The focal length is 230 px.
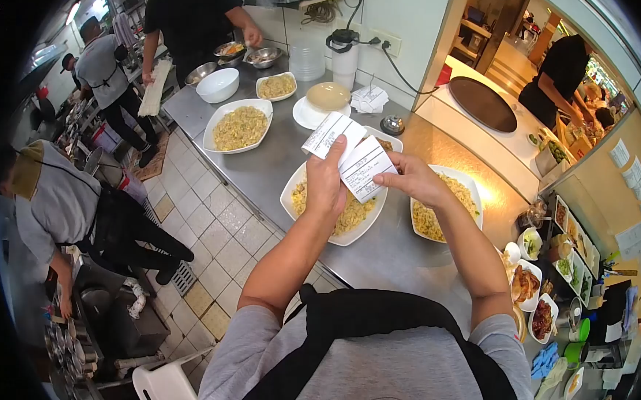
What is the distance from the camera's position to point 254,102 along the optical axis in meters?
0.716

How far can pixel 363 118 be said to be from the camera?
0.736 metres

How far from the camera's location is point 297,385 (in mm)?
153

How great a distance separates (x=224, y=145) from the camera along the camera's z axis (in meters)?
0.630

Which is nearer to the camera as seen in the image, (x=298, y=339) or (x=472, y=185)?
(x=298, y=339)

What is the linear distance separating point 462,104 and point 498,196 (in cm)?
46.7

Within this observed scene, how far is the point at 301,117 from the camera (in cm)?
71.3

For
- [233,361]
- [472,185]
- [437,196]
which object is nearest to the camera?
[233,361]

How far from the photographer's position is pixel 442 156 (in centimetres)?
64.6

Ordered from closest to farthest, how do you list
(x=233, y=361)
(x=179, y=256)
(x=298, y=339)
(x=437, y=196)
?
1. (x=233, y=361)
2. (x=298, y=339)
3. (x=437, y=196)
4. (x=179, y=256)

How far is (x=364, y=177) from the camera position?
0.337 metres

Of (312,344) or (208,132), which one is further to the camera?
(208,132)

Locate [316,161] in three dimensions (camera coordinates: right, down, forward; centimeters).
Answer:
(-0.7, -5.6, 32.5)

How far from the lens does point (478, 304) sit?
0.281 m

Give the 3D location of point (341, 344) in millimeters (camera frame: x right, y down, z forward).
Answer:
(19, 149, 195)

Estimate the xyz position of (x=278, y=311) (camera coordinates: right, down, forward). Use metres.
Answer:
(-0.070, 0.177, 0.325)

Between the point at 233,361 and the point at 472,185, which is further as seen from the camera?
the point at 472,185

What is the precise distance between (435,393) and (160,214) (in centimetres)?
209.8

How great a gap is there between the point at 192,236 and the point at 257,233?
548 mm

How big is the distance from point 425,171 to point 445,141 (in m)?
0.491

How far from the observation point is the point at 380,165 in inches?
13.06

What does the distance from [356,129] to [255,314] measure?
30.7 cm

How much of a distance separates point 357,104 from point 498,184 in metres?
0.570
